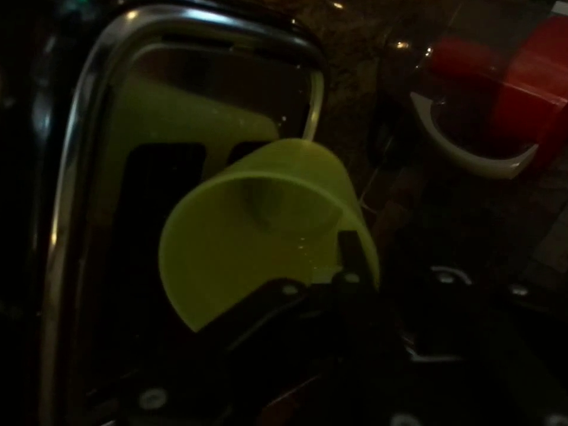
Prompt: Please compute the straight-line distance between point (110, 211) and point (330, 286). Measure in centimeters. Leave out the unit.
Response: 8.4

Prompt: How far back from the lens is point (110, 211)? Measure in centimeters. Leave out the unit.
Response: 15.8

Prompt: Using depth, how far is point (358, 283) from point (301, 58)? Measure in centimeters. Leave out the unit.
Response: 11.3

